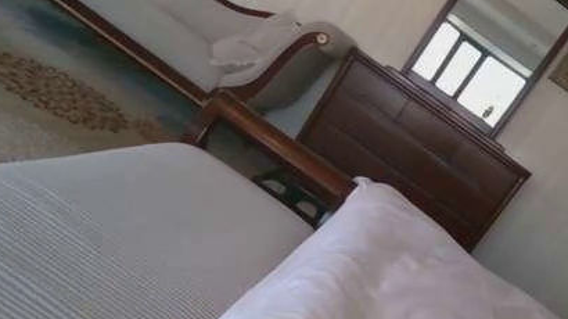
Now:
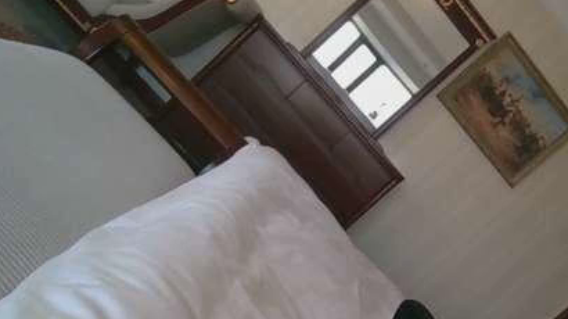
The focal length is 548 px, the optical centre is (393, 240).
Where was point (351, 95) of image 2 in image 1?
[460, 98]
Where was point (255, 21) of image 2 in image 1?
[350, 54]
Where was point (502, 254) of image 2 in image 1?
out of view
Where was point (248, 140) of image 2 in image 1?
[358, 181]
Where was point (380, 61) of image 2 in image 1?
[485, 54]
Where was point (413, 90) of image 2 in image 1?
[526, 75]
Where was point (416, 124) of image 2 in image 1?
[533, 112]
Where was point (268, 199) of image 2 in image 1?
[378, 248]
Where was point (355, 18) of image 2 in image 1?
[450, 18]
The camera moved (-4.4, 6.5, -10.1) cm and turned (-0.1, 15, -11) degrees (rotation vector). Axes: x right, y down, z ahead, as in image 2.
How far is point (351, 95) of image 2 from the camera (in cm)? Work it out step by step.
Match in image 1: (460, 98)
Lens distortion: small
With the camera's turn undone = (460, 98) rotated by (0.1, -15, 11) degrees = (343, 99)
Shift in x = 343 − 351 = -8 px, too small to triangulate
Depth by eye ≈ 339.3 cm
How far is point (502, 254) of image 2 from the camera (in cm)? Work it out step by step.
Match in image 1: out of view, so can't triangulate
Depth by eye ≈ 378.5 cm
